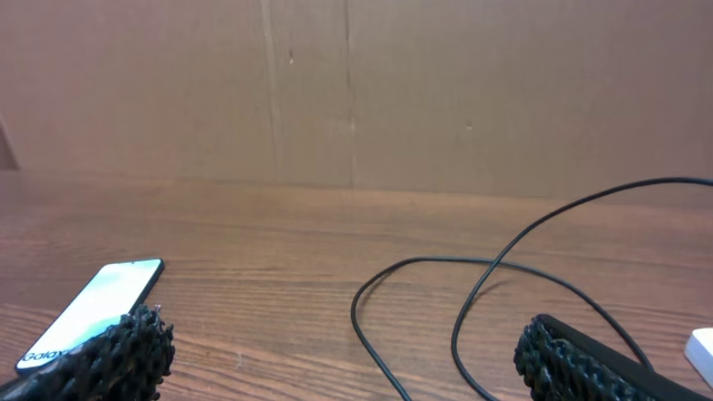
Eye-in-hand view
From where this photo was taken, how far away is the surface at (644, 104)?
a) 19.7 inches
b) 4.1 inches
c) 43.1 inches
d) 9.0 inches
a)
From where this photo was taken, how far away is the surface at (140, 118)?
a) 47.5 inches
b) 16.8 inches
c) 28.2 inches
c)
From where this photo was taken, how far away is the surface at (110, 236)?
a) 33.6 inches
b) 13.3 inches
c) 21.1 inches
c)
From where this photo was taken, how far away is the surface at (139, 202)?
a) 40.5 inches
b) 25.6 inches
b)
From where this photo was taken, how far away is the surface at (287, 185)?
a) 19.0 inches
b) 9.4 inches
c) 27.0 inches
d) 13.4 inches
c)
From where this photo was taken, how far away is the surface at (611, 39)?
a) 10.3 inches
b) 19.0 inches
b)
